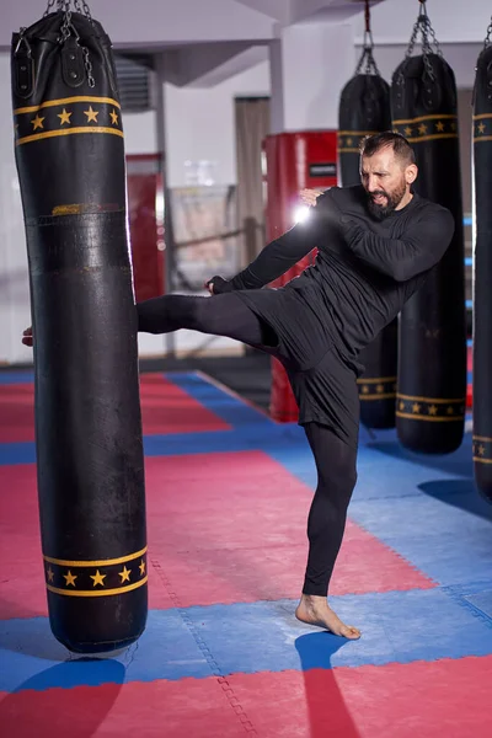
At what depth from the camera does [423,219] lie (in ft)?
11.3

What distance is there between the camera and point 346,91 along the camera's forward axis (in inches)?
250

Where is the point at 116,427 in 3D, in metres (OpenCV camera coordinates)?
(-0.38, 0.17, 3.15)

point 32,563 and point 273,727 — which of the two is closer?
point 273,727

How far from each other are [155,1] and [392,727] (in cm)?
599

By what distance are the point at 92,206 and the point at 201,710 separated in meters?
1.48

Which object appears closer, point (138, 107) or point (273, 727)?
point (273, 727)

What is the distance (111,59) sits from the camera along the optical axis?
3162 mm

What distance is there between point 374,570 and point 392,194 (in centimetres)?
170

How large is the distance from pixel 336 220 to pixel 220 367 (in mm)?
8736

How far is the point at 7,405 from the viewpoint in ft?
31.3

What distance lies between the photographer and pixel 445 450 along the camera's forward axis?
5516mm

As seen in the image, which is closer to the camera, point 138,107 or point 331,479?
point 331,479

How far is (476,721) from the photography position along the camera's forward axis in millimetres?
2947

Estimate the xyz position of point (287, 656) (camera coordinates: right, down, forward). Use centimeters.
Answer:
(13, 93, 346)

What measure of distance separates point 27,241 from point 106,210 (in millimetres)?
300

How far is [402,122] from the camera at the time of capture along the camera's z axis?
5.41 m

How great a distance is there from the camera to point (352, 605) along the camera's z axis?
396cm

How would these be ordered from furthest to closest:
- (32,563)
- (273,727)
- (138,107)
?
(138,107), (32,563), (273,727)

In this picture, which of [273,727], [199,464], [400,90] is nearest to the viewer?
[273,727]

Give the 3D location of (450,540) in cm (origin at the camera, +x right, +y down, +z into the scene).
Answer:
(93, 78, 485)

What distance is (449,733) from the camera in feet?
9.43

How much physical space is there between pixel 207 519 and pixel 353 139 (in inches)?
98.0
